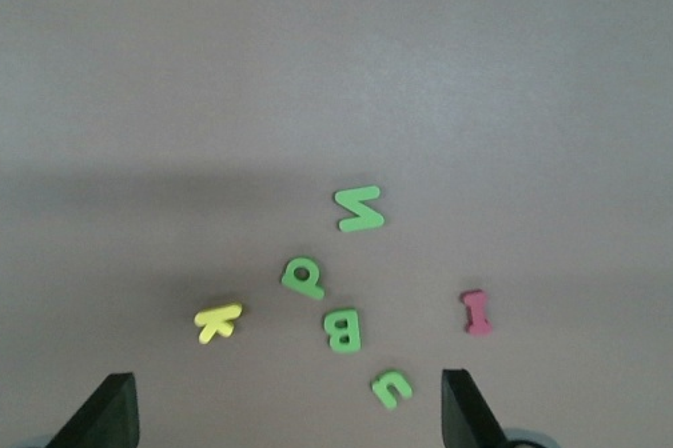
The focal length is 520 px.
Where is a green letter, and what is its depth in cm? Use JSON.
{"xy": [341, 323], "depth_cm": 37.7}
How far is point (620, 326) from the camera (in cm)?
38.2
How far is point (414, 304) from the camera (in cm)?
37.9
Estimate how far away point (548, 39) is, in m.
0.358
